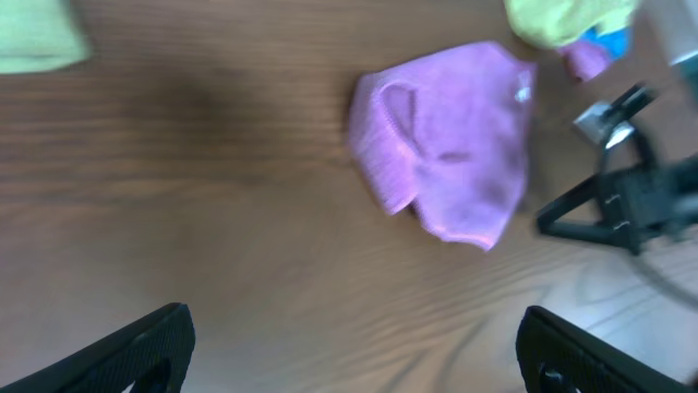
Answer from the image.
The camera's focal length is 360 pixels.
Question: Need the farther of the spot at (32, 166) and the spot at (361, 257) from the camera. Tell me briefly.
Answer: My answer is the spot at (361, 257).

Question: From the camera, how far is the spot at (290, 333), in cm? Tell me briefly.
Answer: Maybe 27.4 centimeters.

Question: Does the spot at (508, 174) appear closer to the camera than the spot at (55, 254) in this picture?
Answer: no

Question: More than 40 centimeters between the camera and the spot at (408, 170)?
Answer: no

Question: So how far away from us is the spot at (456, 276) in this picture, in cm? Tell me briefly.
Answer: It's roughly 35.7 centimeters from the lens.

